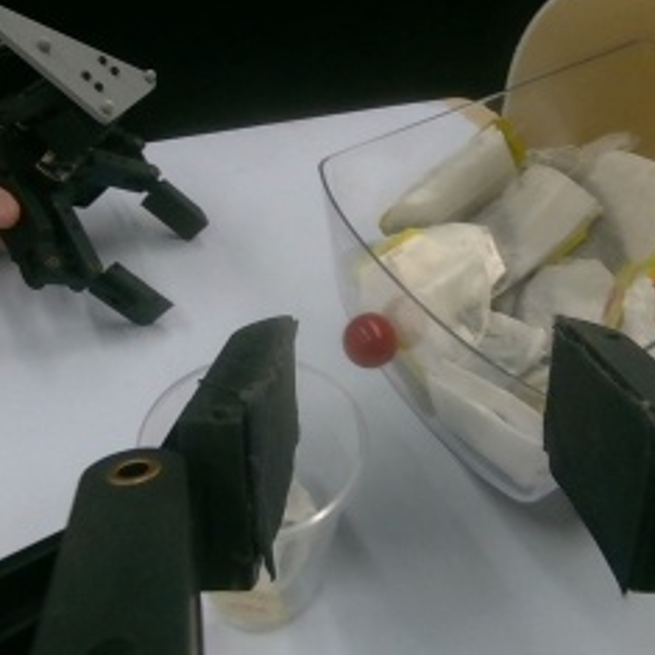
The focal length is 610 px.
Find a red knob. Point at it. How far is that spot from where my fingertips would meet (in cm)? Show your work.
Where the fingertips would meet: pixel (414, 366), depth ≈ 11.2 cm
Red knob: pixel (372, 338), depth ≈ 18.4 cm
Ahead = object depth - fingertip depth = 18.4 - 11.2 = 7.2 cm
Right of the fingertips ≈ -0.7 cm
Down from the fingertips ≈ -0.3 cm
Straight-line distance = sqrt(ahead^2 + right^2 + down^2) = sqrt(7.2^2 + (-0.7)^2 + (-0.3)^2) = 7.2 cm
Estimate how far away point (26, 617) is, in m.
0.06
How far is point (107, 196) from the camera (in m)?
0.43
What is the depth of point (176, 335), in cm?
34.3
